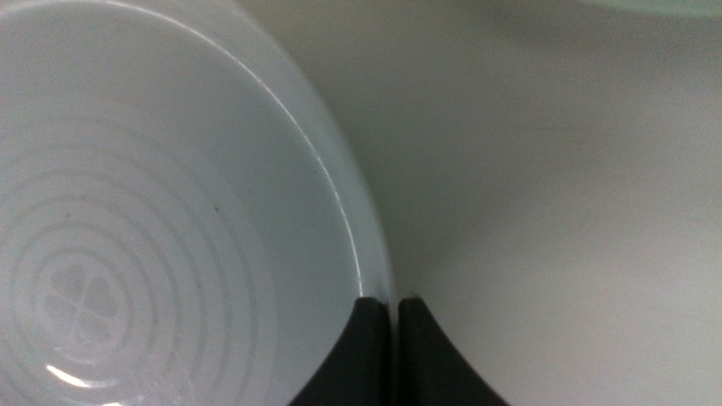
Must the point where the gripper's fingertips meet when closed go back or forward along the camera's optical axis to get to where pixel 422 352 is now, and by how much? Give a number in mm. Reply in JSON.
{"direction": "back", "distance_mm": 28}

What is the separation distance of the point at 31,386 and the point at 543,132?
15.8 centimetres

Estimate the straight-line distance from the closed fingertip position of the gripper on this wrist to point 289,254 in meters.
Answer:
0.035

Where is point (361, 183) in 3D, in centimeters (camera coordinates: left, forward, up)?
(0.0, 14.2, 0.5)

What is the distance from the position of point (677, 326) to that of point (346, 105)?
0.108 meters

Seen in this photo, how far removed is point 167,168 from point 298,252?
4.0 centimetres

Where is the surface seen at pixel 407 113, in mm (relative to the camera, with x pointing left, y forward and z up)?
(-13, 139, 24)

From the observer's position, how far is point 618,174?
13.5cm

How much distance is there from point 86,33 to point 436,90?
0.092m

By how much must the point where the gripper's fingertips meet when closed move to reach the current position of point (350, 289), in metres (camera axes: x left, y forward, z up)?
(0.010, 0.018, 0.008)

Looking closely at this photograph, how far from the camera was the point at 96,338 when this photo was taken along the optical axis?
14.2 cm

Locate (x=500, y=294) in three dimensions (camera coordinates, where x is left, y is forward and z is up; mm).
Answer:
(-39, 145, -26)

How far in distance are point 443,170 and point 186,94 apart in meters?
0.071

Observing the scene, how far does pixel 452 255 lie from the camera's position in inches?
5.71

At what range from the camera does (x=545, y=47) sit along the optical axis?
13.2cm

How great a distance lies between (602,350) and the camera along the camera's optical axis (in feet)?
0.472

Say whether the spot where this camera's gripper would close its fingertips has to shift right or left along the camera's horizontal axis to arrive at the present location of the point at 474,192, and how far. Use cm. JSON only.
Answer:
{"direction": "right", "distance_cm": 2.5}

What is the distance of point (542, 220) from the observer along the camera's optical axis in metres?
0.140

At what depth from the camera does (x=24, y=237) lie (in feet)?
0.453

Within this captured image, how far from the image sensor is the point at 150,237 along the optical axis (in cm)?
13.6

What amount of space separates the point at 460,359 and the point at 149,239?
8.9 centimetres

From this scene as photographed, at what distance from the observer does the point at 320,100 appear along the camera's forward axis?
0.140 m
